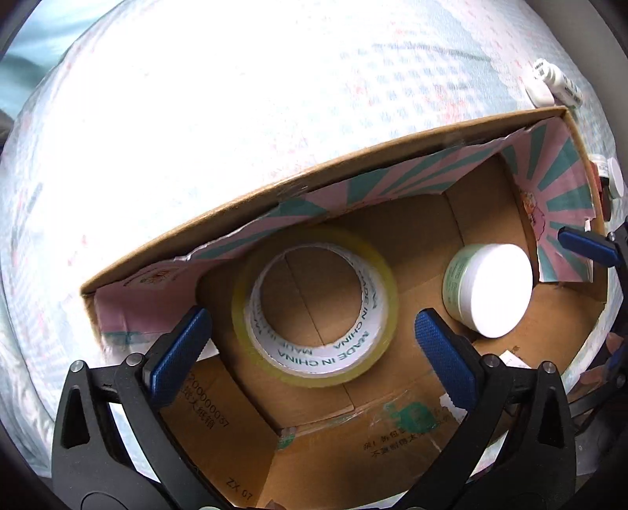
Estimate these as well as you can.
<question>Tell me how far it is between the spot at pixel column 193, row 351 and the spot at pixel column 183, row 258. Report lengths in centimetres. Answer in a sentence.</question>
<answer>The spot at pixel column 193, row 351 and the spot at pixel column 183, row 258 sit about 4.2 cm from each other.</answer>
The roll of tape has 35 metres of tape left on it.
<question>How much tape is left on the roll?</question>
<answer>There are 35 metres of tape left on the roll.</answer>
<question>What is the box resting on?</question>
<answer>It is resting on a pale, patterned fabric that looks like bedding.</answer>
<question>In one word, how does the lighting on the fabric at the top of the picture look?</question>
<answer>Bright</answer>
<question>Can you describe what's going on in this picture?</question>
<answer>Black gripper jaws with blue pads are positioned over an open cardboard box lined partly with pink and teal paper. Inside the box are a roll of tape and a small round container with a white lid. The box sits on light patterned fabric, with a few small white items lying beside it.</answer>
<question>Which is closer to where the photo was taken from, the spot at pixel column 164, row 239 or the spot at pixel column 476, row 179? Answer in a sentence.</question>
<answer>Depth-wise, of the spot at pixel column 164, row 239 and the spot at pixel column 476, row 179, the nearer is the spot at pixel column 164, row 239.</answer>
